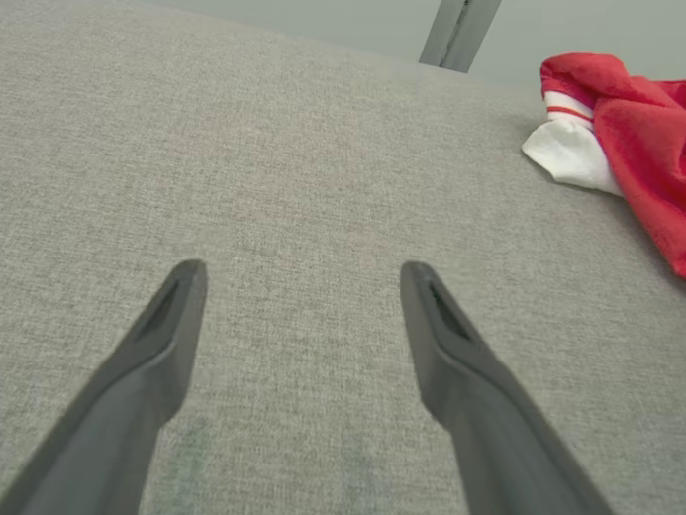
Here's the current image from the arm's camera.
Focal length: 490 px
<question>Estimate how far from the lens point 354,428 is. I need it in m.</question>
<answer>It's roughly 0.153 m from the lens.</answer>
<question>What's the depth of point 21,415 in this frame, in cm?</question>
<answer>Roughly 12.6 cm.</answer>
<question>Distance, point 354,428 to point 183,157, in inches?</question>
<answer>About 5.5 in apart.</answer>
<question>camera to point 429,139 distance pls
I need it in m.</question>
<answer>Roughly 0.283 m from the viewpoint.</answer>
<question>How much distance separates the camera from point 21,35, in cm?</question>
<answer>26.2 cm, roughly.</answer>
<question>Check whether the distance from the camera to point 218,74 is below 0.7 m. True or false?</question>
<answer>True</answer>
